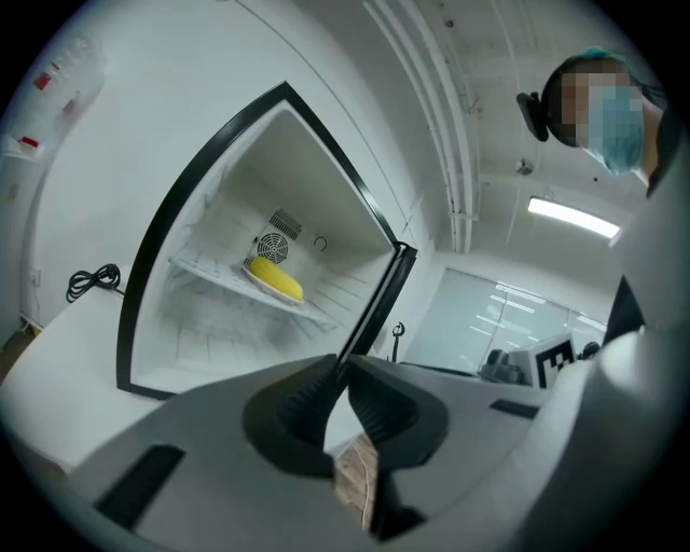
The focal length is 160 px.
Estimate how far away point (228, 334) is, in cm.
34.6
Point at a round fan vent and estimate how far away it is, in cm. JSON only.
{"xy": [272, 246], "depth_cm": 37.9}
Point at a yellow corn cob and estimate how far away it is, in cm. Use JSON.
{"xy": [262, 267], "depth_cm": 32.6}
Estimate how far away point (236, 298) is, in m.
0.363
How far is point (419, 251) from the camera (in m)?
2.259
